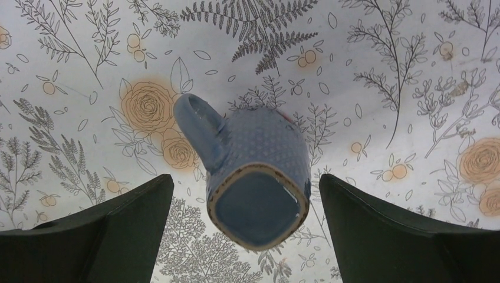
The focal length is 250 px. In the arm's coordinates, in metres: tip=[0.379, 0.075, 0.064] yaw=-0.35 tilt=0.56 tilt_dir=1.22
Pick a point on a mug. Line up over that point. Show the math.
Mug: pixel (249, 145)
Going straight down, the gripper lands at: (247, 176)
Error right in the picture ≈ 0.001 m
Error up in the picture ≈ 0.025 m
Picture right, in the arm's axes = (cos(yaw), sin(yaw)) = (cos(-0.35), sin(-0.35)) = (0.939, -0.343)
Picture up, in the arm's axes = (-sin(yaw), cos(yaw)) = (0.343, 0.939)
Move = error right × picture right + error up × picture up = 0.001 × (0.939, -0.343) + 0.025 × (0.343, 0.939) = (0.010, 0.023) m
New position = tip + move = (0.379, 0.075) + (0.010, 0.023) = (0.389, 0.098) m
Length of the move = √(0.010² + 0.023²) = 0.025 m
Lined up to begin with (within 0.02 m)? 0.025 ≥ 0.02, so no
